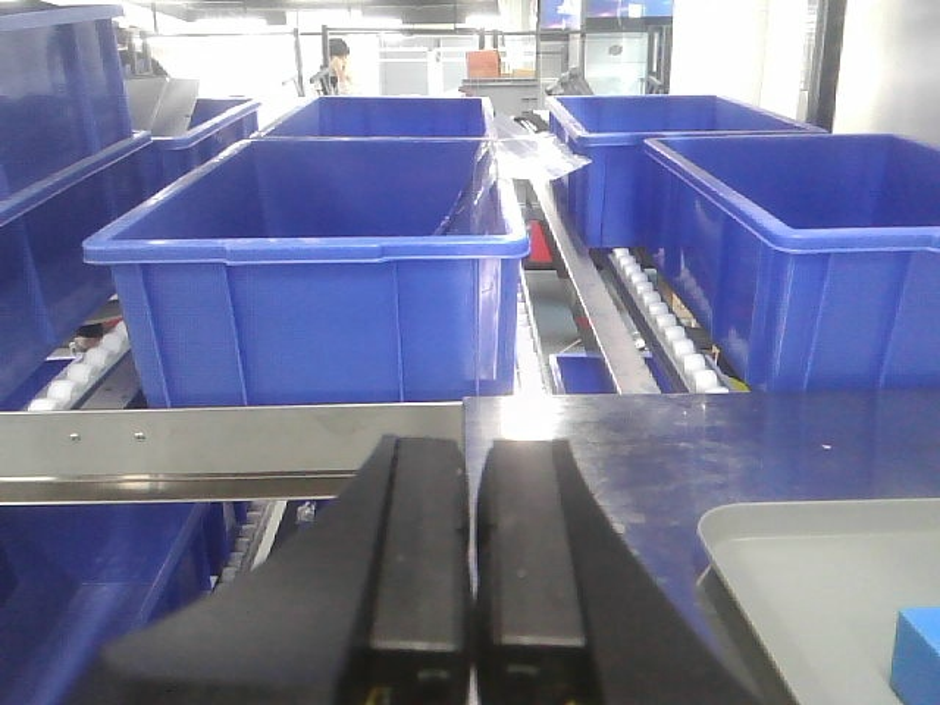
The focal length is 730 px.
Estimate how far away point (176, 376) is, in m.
0.61
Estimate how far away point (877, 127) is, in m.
1.16
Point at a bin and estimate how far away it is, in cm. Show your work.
Position in the image: (301, 270)
Opposite edges: (114, 275), (519, 265)
Size in the image = sqrt((519 - 114)^2 + (275 - 265)^2) = 405 px
Real size: about 31.5 cm
Depth = focal length * real size / size in the image = 730 * 31.5 / 405 = 56.8 cm
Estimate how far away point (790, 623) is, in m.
0.33
